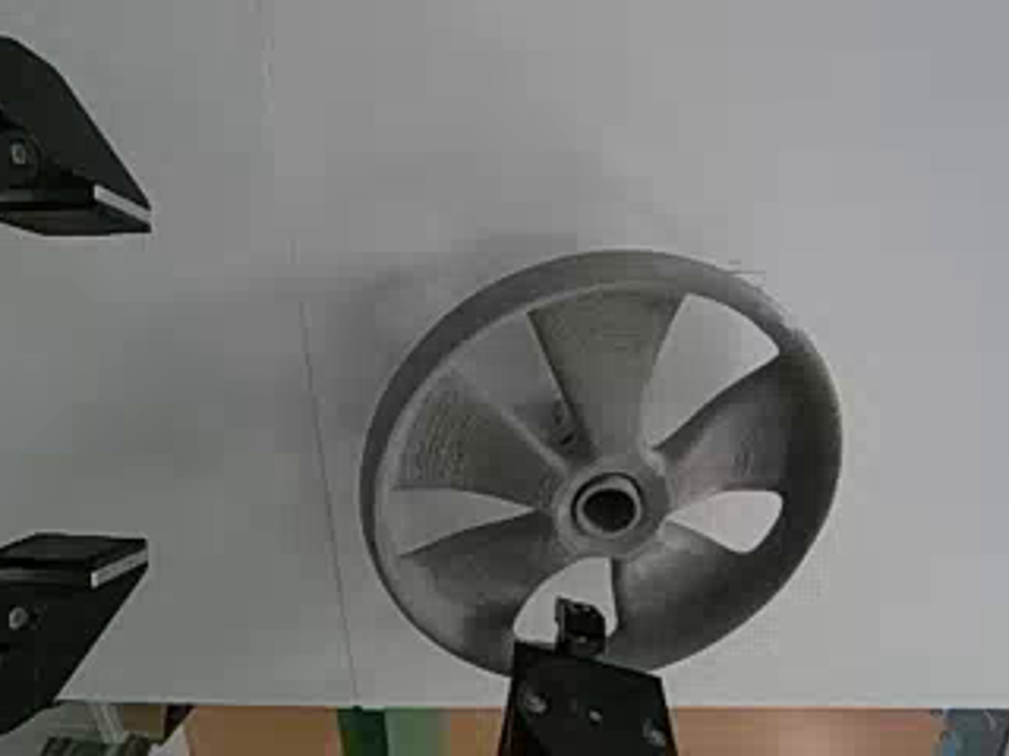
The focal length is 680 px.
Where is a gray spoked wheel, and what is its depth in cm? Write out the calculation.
Location: (606, 354)
Endpoints: (362, 472), (841, 452)
Size in pixels = √((841 - 362)² + (472 - 452)²) = 479 px
Physical size ≈ 27.7 cm
Depth = focal length · physical size / size in pixels = 680 · 27.7 / 479 = 39.3 cm
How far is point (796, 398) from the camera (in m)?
0.39
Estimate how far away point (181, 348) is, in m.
0.49
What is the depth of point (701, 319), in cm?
45.9
